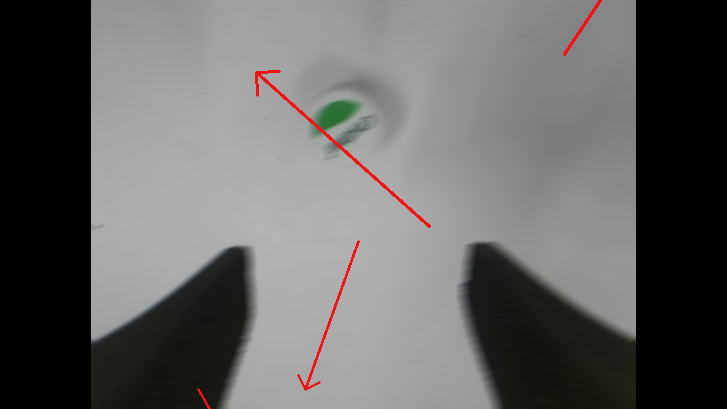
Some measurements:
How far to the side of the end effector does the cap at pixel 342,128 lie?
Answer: left: 6 mm
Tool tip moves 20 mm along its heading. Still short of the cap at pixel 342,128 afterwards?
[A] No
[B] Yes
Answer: B
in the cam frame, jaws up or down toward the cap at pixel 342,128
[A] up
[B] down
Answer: A
